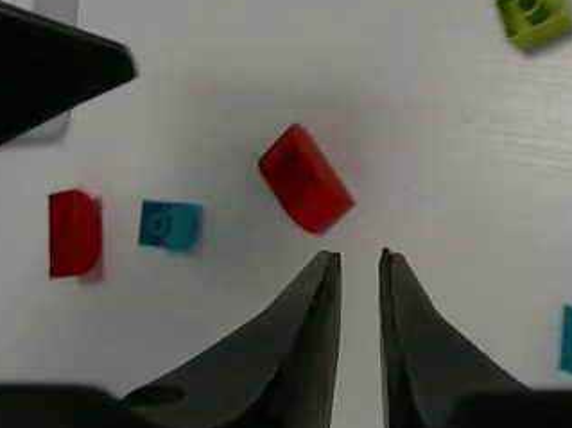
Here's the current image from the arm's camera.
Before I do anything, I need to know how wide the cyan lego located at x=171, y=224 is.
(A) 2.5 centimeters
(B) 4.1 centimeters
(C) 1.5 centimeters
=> (B)
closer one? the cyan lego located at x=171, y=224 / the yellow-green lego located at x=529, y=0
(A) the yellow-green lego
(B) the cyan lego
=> (A)
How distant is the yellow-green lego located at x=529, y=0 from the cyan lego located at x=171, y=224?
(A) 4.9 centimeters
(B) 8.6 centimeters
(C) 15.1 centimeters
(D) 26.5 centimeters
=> (D)
